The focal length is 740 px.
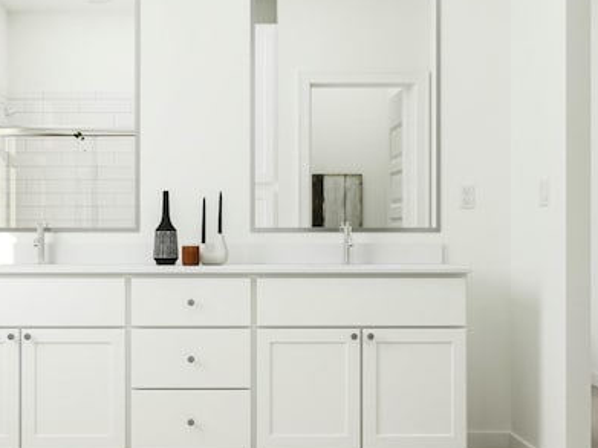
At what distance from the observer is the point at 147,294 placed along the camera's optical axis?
2.83 m

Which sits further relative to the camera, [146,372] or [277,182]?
[277,182]

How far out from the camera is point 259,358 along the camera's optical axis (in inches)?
112

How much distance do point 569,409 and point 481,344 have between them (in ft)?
1.96

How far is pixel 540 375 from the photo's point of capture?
309 cm

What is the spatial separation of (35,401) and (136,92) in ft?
4.58

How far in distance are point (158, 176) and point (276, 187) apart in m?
0.53

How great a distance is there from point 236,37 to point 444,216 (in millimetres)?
1229

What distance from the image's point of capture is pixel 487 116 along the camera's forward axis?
11.3 ft

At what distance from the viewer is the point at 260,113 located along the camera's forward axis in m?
3.33

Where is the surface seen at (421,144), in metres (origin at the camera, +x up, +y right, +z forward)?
(0.36, 0.55, 3.39)

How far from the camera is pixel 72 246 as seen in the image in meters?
3.24

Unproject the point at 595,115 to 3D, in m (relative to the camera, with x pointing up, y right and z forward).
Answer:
(0.70, 1.91, 4.99)

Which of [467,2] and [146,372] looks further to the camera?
[467,2]

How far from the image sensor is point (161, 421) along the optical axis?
9.21 ft

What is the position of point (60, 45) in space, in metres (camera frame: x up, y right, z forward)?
(0.81, -1.08, 3.27)

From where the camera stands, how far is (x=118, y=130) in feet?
10.7

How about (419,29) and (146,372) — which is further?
(419,29)

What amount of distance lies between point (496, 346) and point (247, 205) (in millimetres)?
1282

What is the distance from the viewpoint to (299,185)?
11.0ft

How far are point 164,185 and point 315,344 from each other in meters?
1.00
